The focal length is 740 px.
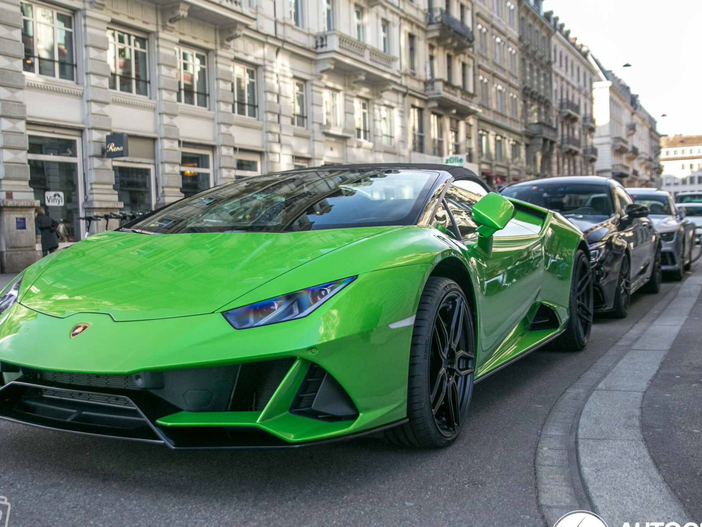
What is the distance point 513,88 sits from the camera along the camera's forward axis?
4982 cm

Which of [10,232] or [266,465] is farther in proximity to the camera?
[10,232]

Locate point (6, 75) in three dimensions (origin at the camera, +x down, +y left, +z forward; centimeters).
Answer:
(-392, 717, 1518)

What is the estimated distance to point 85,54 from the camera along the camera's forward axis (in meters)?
17.0

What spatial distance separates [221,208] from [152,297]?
50.4 inches

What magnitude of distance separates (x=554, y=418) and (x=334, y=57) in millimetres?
22960

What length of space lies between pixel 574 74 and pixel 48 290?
73573 millimetres

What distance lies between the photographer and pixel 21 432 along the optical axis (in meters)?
3.16

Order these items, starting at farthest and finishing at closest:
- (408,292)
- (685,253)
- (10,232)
(10,232)
(685,253)
(408,292)

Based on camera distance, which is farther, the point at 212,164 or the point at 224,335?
the point at 212,164

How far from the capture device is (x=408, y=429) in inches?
114

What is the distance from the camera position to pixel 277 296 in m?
2.50

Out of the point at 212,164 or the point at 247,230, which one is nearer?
the point at 247,230

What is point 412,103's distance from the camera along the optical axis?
109 feet

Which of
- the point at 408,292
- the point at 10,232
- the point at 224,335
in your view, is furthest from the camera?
the point at 10,232

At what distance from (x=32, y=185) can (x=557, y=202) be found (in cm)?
1205

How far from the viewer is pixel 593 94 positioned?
80.8m

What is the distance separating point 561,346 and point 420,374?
286cm

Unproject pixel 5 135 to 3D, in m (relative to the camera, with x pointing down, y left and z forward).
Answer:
(-2.66, 7.20, 15.15)

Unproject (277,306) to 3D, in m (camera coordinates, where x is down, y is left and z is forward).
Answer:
(0.14, 0.25, 2.48)

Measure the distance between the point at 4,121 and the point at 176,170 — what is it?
5002 millimetres

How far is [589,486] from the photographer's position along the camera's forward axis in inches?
103

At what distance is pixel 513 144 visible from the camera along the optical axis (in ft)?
163
